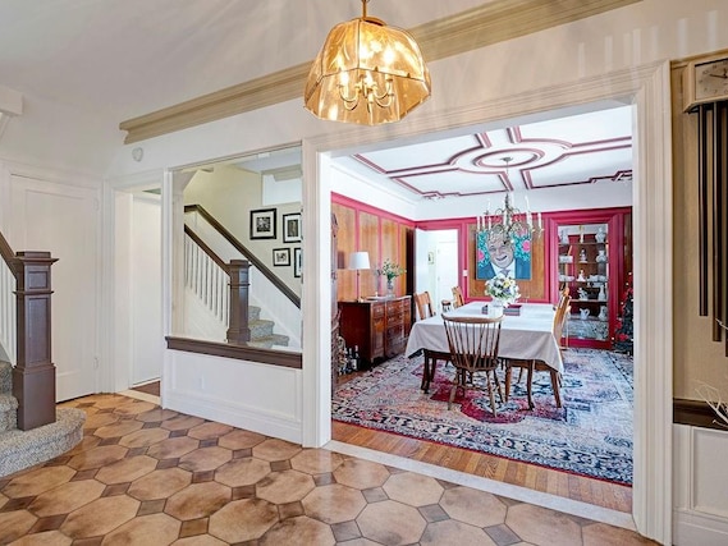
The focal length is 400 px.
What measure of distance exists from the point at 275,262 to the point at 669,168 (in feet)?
8.79

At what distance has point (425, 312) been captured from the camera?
5271 mm

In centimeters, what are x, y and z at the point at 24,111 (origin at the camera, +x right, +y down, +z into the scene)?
(-281, -133, 321)

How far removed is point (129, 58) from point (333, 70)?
210cm

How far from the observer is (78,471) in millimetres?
2541

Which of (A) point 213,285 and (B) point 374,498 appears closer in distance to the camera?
(B) point 374,498

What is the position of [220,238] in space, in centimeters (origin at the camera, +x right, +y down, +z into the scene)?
(-139, -33, 385)

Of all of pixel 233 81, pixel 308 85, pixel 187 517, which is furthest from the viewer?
pixel 233 81

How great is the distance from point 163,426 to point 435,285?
20.6 feet

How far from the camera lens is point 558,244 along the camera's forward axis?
717 centimetres

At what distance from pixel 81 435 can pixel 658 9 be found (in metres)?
4.48

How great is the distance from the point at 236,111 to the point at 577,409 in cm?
400

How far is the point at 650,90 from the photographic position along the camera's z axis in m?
2.00

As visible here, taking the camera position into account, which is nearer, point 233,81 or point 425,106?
point 425,106

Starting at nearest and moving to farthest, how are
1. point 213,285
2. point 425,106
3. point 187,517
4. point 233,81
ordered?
1. point 187,517
2. point 425,106
3. point 233,81
4. point 213,285

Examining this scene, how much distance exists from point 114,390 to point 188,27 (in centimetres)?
359

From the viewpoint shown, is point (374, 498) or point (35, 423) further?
point (35, 423)

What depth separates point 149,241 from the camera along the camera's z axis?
4547 mm

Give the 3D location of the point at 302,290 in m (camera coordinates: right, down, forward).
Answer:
(-0.46, 0.13, 2.99)

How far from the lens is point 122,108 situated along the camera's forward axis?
3.54 meters

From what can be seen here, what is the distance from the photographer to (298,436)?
2.99 meters

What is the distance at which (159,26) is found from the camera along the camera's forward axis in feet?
8.01

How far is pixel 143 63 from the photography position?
284 centimetres
